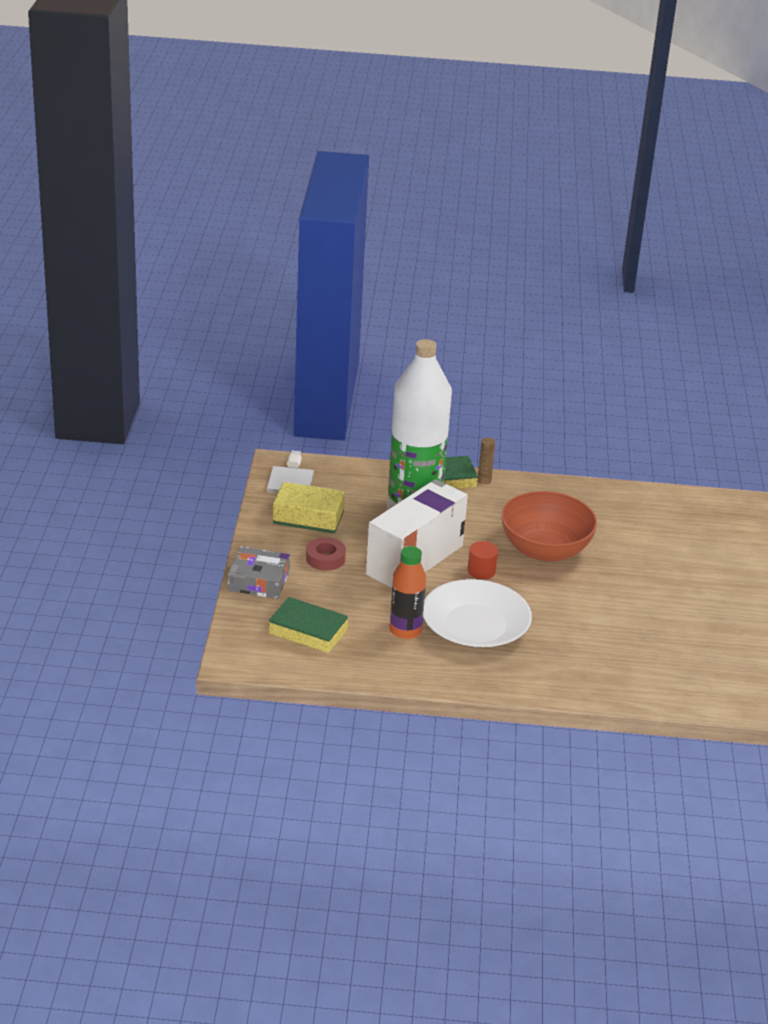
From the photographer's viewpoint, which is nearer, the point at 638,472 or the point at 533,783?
the point at 533,783

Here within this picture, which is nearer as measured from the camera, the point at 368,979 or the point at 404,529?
the point at 404,529

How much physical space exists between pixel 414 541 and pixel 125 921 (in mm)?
1032

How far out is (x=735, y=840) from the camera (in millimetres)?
3450

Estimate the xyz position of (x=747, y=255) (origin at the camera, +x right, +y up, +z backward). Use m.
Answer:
(1.161, 0.819, -5.629)

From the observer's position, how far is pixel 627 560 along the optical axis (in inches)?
108.66

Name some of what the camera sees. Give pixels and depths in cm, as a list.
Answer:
- plate [477, 613]: 262.1 cm
- tile [288, 476]: 289.3 cm

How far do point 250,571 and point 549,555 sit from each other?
0.46 metres

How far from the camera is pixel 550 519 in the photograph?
110.65 inches

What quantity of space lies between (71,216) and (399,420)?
1737 millimetres

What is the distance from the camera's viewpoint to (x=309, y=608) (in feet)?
8.44

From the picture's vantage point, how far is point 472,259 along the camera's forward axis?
216.65 inches

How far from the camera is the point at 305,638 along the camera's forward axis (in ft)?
8.32

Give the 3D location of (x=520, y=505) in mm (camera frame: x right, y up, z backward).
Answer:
(217, 10, -2797)

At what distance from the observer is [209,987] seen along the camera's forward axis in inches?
121.41

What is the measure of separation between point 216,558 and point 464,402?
97.9cm

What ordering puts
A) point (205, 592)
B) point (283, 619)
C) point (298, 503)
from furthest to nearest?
1. point (205, 592)
2. point (298, 503)
3. point (283, 619)

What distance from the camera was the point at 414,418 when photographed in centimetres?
268.6
